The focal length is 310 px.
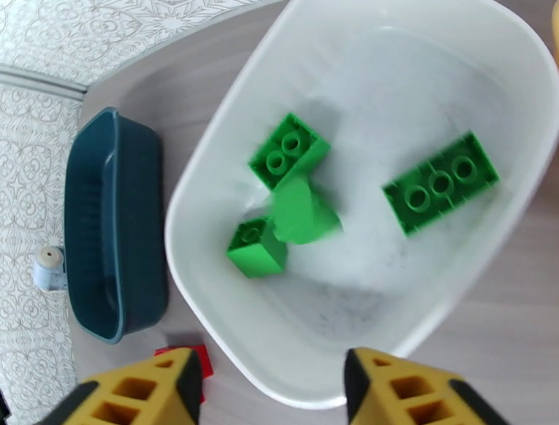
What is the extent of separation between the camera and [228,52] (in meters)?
0.266

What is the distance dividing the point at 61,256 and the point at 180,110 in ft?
1.054

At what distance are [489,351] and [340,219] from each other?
13.6 cm

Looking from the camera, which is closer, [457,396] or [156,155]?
[457,396]

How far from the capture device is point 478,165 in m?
0.136

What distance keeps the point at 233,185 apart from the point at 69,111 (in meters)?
0.545

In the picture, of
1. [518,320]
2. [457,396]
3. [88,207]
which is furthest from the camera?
[88,207]

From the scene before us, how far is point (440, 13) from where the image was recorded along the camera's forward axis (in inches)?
5.07

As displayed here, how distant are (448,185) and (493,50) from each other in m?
0.086

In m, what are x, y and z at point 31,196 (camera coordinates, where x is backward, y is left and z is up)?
(-0.465, 0.505, 0.033)

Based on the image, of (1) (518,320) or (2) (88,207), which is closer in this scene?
(1) (518,320)

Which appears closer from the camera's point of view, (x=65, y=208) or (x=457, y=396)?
(x=457, y=396)

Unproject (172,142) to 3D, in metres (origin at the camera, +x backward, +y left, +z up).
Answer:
(-0.301, 0.111, 0.073)

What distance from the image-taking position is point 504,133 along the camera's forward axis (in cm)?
12.8

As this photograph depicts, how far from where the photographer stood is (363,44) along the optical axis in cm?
18.7

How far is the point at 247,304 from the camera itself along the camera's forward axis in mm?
198

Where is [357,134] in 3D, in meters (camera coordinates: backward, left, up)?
(-0.192, -0.051, 0.050)

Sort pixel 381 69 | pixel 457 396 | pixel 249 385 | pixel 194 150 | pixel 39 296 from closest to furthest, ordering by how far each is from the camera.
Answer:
1. pixel 457 396
2. pixel 381 69
3. pixel 249 385
4. pixel 194 150
5. pixel 39 296

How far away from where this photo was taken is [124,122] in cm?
26.1

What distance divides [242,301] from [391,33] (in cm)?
21.0

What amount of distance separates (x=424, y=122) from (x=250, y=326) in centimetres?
16.5

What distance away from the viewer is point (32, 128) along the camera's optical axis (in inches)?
17.47

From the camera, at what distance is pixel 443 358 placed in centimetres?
15.6
